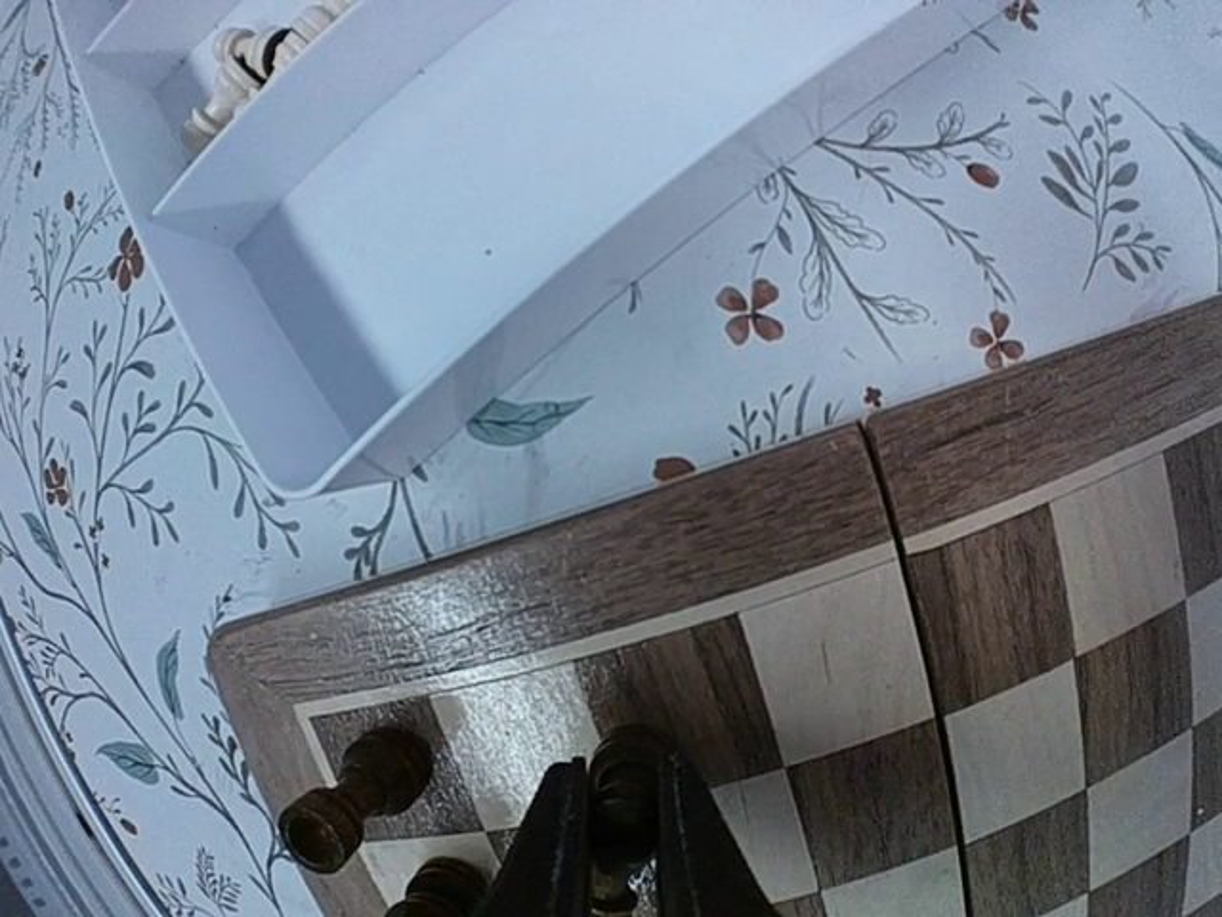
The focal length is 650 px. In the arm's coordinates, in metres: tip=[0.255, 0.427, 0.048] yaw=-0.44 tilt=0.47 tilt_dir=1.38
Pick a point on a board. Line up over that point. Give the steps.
Board: at (631, 554)
Spot straight below the gripper: (644, 700)
Error right in the image ≈ 0.001 m
Error up in the image ≈ 0.036 m
Image right, in the arm's axes = (cos(yaw), sin(yaw)) = (cos(-0.44), sin(-0.44)) = (0.905, -0.426)
Image up, in the arm's axes = (-sin(yaw), cos(yaw)) = (0.426, 0.905)
Move = error right × image right + error up × image up = 0.001 × (0.905, -0.426) + 0.036 × (0.426, 0.905) = (0.016, 0.032) m
Target = tip + move = (0.255, 0.427) + (0.016, 0.032) = (0.271, 0.459) m
Distance to move = √(0.016² + 0.032²) = 0.036 m
Lined up to begin with (within 0.02 m)? 0.036 ≥ 0.02, so no
